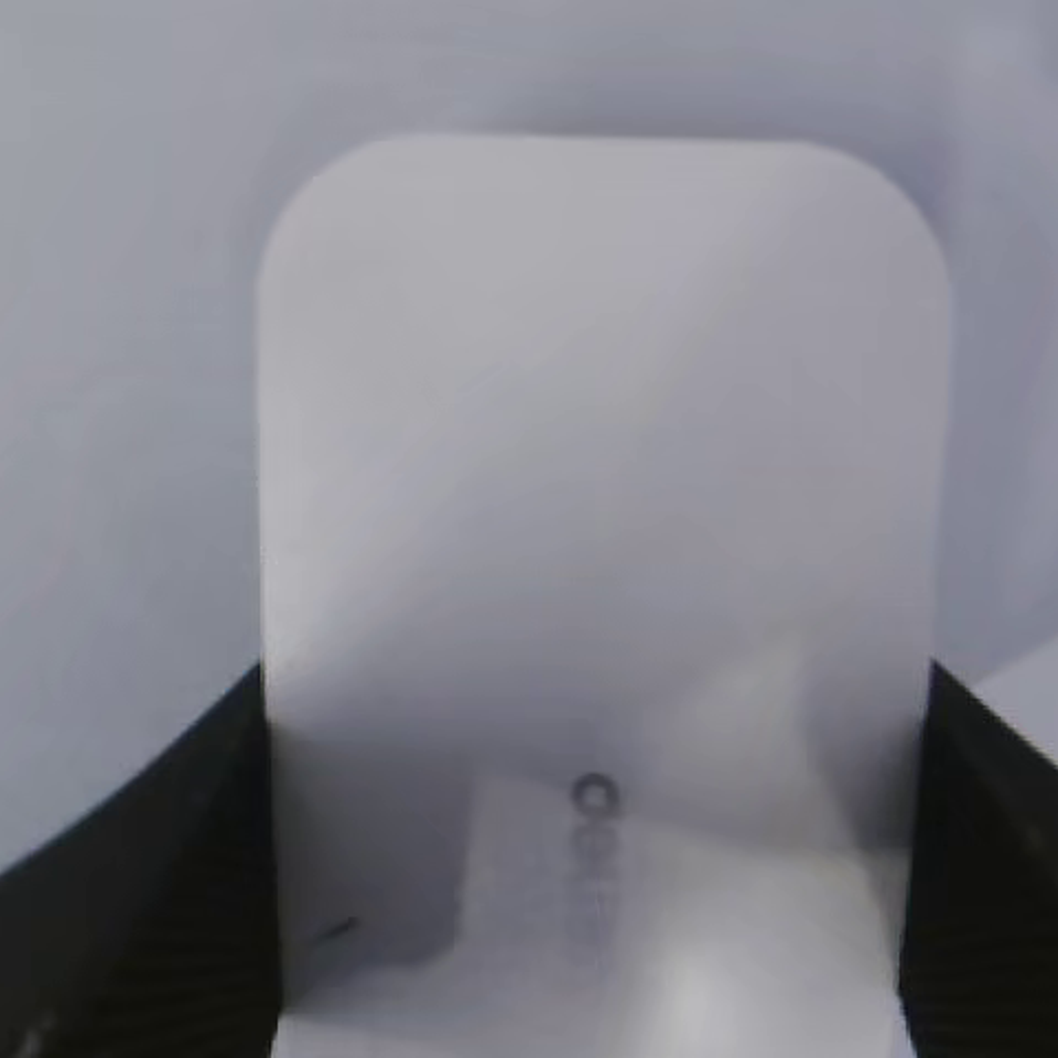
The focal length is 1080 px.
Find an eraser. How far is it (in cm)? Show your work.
Position in the image: (600, 532)
Endpoints: (261, 596), (933, 596)
Apparent size = 933 − 261 = 672 px
True size ≈ 6.5 cm
Distance = focal length × true size / apparent size = 1080 × 6.5 / 672 = 10.4 cm
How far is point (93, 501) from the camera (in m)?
0.138
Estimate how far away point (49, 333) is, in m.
0.132
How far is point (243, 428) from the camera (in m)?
0.135
